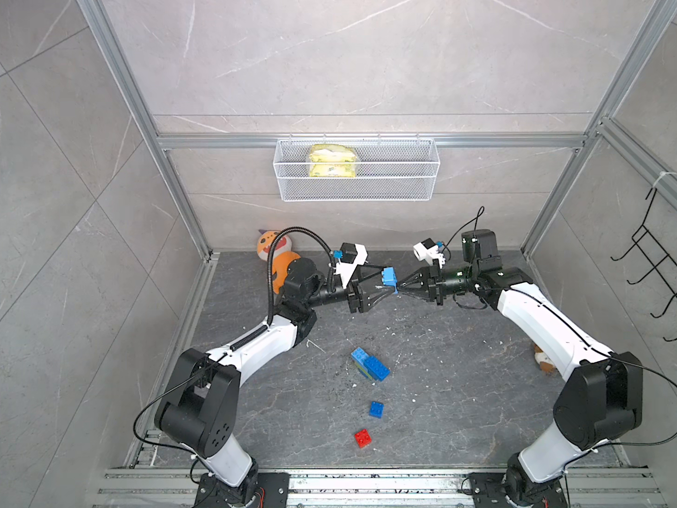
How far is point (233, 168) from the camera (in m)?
1.02
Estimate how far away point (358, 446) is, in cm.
81.3
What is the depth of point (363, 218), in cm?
116.6
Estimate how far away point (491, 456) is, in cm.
80.3
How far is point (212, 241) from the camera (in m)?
1.23
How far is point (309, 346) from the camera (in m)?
0.99
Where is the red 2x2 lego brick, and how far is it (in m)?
(363, 437), 0.812 m
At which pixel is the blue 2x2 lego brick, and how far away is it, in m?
(376, 409), 0.850 m
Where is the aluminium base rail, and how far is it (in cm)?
(116, 491), 77.1 cm
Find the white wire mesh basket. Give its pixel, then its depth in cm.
(324, 170), 88.3 cm
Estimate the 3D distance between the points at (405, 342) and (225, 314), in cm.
56.7
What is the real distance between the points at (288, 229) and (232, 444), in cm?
38.3
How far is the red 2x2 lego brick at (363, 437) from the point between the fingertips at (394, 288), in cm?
37.3
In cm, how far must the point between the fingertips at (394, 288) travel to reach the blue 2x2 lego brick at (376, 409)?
32.7
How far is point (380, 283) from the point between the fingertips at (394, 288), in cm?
5.9
